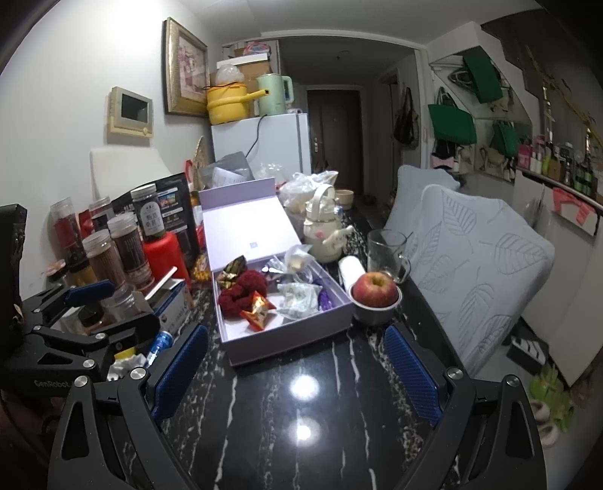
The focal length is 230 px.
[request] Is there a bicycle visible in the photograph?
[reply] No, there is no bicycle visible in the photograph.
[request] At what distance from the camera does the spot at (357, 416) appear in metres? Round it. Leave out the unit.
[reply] 0.25
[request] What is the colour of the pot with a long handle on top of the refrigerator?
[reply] Yellow.
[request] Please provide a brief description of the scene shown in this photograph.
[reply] The photograph shows a cluttered dark marbled table in a home, holding an open box of wrapped items, jars, a teapot and a fruit in a bowl, with gripper jaws visible in the foreground.
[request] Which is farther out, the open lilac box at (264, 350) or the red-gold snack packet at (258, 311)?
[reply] red-gold snack packet
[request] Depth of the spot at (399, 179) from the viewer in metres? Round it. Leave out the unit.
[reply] 1.01
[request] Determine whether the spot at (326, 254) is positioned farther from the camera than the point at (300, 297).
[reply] Yep
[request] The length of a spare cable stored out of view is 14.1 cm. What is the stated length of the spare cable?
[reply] The stated length of the spare cable is 14.1 cm.
